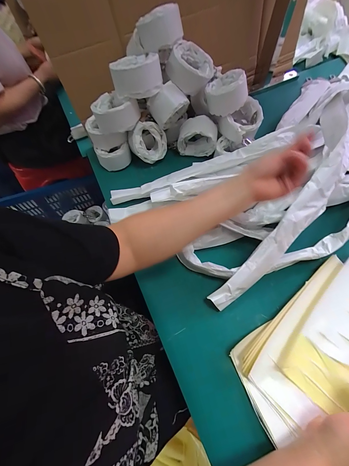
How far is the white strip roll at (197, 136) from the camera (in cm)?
54.2
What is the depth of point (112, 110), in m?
0.445
